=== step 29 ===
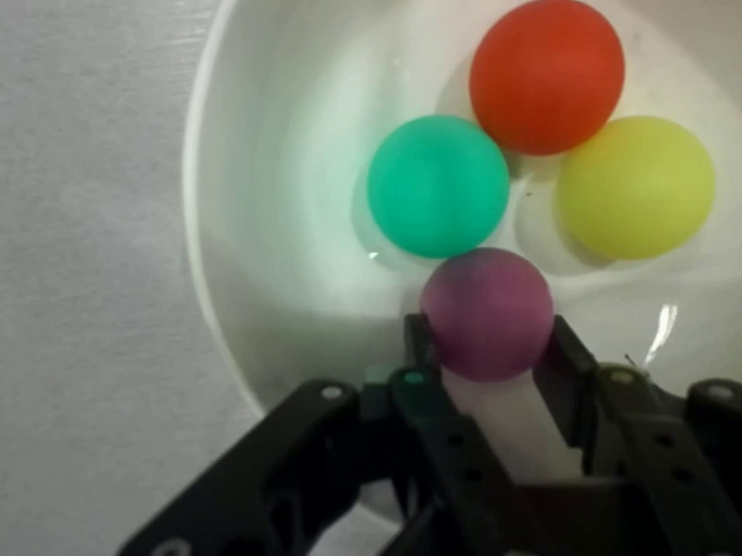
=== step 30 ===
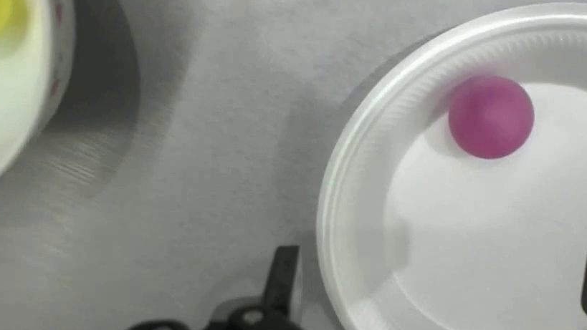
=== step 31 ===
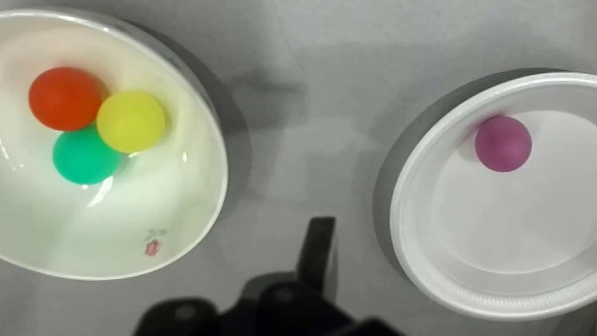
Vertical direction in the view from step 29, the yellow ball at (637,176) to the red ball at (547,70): up.
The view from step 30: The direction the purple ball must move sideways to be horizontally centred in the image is left.
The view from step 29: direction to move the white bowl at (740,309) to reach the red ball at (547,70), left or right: left
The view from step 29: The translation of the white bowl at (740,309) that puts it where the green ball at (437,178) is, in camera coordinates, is 9.4 centimeters to the left, 3.6 centimeters up and 2.0 centimeters back.
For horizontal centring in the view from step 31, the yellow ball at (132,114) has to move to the right.
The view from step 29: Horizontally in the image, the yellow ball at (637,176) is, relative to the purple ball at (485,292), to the right.
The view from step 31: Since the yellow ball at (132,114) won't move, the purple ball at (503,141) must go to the left in the image to meet it.
